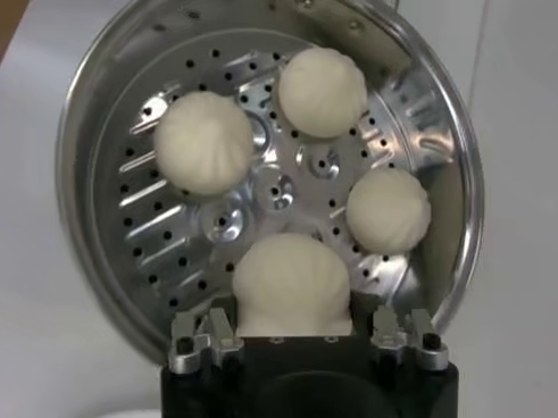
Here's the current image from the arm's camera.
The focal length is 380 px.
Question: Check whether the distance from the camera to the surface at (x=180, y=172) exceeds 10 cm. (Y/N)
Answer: Y.

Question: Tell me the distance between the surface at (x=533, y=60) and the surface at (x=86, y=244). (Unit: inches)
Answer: Around 29.0 in, point to point.

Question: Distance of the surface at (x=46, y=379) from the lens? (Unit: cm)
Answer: Roughly 37.0 cm.

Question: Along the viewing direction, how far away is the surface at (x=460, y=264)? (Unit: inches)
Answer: Close to 11.0 in.

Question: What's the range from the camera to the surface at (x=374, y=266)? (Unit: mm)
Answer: Depth: 326 mm.

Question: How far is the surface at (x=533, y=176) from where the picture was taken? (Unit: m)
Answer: Maybe 0.595 m.

